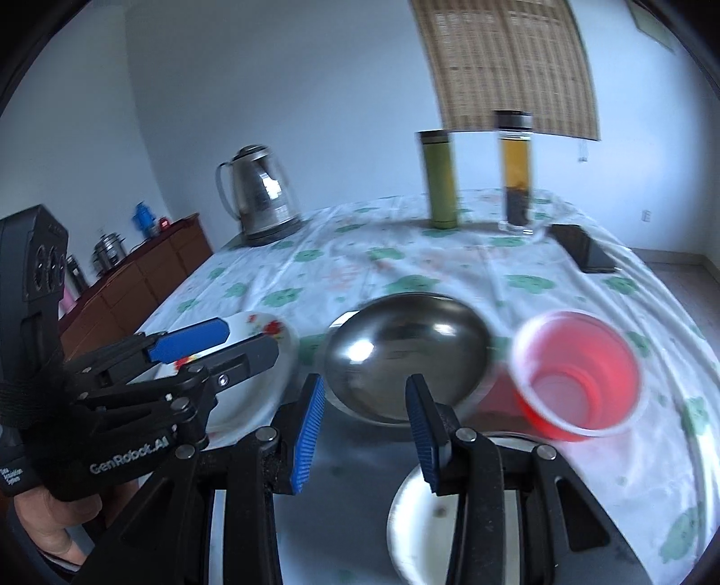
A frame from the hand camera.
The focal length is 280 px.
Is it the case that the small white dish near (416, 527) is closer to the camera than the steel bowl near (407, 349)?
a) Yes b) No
a) Yes

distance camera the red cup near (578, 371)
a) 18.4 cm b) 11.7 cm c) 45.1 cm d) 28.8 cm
a) 18.4 cm

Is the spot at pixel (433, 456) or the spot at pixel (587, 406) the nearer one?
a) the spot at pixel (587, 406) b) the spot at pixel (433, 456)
b) the spot at pixel (433, 456)

